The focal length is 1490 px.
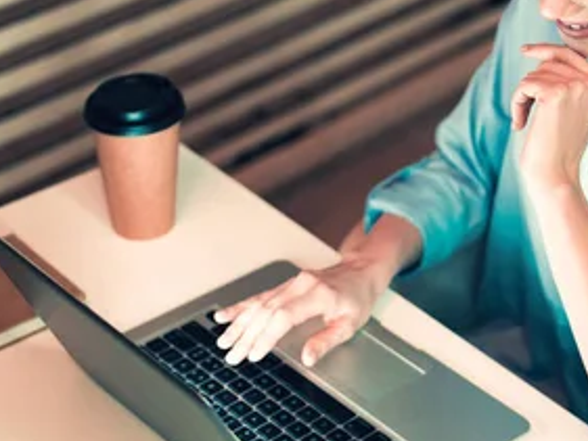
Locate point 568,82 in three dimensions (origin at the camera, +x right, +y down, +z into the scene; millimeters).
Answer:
(247, -124, 1323)

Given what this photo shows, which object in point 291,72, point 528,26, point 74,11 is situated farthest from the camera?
point 291,72

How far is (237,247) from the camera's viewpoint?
1.61 m

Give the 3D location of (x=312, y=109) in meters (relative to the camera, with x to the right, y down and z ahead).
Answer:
(0.04, -0.22, 2.94)

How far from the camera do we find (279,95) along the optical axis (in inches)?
113

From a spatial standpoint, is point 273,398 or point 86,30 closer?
point 273,398

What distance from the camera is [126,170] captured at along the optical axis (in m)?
1.55

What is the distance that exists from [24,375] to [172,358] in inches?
5.5

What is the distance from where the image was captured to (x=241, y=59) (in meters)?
2.77

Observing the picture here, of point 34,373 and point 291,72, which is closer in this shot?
point 34,373

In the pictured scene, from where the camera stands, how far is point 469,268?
1798 mm

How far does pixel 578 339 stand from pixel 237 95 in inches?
60.7

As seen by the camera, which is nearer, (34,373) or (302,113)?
(34,373)

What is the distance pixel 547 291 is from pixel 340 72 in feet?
4.39

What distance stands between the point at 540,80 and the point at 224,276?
1.38 feet

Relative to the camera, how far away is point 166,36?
260cm

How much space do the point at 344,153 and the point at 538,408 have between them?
68.1 inches

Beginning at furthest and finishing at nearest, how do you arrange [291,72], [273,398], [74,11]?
[291,72], [74,11], [273,398]

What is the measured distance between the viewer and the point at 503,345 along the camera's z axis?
1.76 metres

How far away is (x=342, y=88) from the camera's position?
2.97 m

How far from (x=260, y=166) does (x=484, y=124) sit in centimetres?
125

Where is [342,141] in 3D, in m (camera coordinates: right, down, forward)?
(0.10, -0.16, 3.05)

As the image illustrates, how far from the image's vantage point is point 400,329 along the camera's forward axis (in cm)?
149
